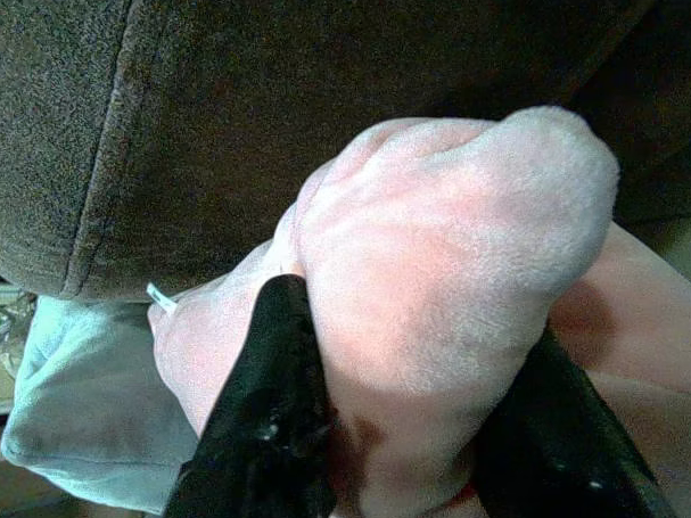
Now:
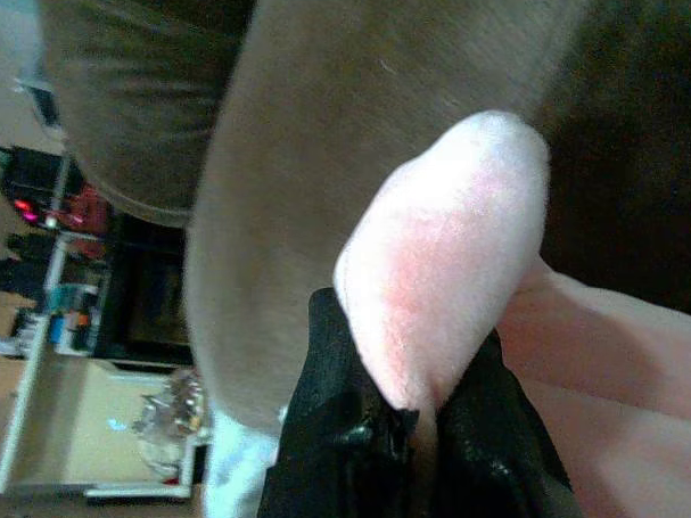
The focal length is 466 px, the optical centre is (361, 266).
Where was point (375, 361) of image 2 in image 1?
moved
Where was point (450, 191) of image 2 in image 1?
moved
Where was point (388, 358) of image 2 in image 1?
moved
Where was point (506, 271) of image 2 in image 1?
moved
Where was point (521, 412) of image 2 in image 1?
on the gripper
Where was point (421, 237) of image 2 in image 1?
moved
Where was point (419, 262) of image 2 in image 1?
moved
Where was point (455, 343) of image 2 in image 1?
moved
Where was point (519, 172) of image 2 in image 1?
moved
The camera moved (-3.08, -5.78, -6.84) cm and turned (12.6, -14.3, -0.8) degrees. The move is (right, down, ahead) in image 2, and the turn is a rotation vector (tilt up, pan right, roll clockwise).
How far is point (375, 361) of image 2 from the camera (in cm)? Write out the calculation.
In image 1: it moved, so can't triangulate
Estimated depth: about 6.0 cm
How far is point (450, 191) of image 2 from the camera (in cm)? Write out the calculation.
In image 1: it moved, so can't triangulate
Estimated depth: about 6.4 cm
